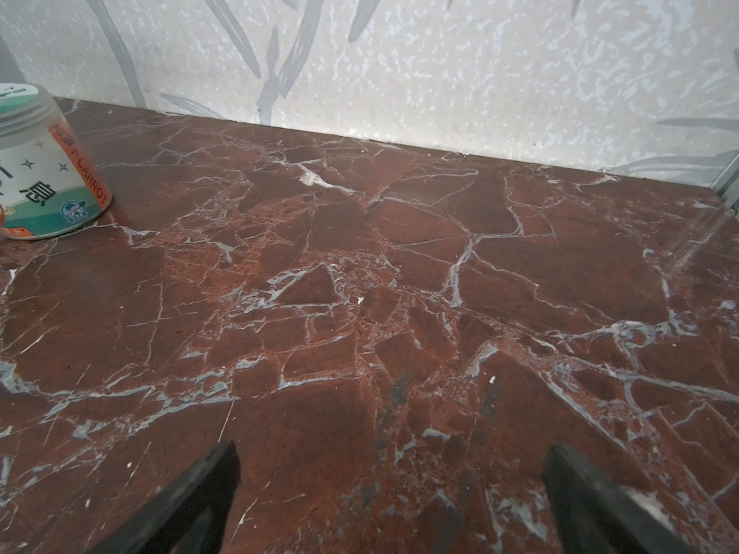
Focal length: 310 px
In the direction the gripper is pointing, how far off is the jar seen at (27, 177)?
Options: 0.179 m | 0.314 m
0.179 m
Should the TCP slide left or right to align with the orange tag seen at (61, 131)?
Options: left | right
left
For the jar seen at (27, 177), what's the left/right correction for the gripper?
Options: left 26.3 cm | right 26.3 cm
left 26.3 cm
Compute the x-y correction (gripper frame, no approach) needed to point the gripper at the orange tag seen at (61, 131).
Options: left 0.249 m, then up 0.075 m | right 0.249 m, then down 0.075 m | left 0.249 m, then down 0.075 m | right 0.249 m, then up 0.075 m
left 0.249 m, then up 0.075 m
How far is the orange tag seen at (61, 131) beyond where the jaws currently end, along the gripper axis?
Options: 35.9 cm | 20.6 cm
20.6 cm
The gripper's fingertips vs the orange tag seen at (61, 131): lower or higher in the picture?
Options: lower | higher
lower
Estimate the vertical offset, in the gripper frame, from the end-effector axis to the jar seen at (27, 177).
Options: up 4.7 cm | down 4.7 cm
up 4.7 cm
